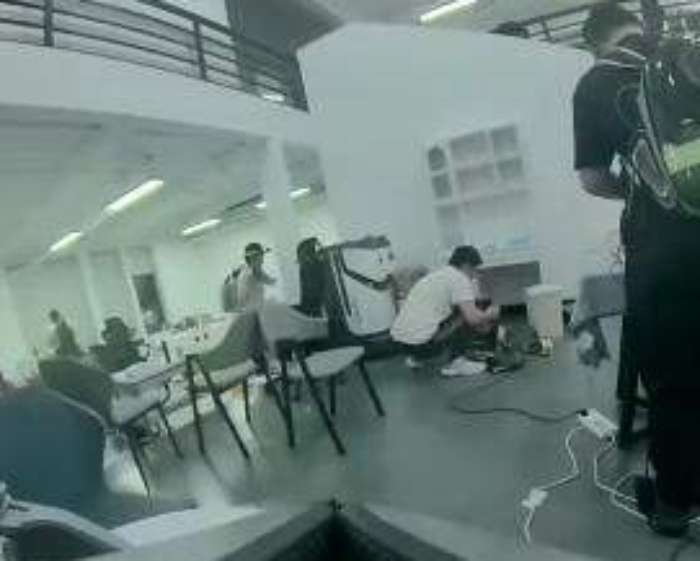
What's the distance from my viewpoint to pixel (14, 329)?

Its depth is about 624 cm.

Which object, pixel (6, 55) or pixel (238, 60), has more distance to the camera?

Probably pixel (238, 60).

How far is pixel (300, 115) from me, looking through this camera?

That's 534 cm.

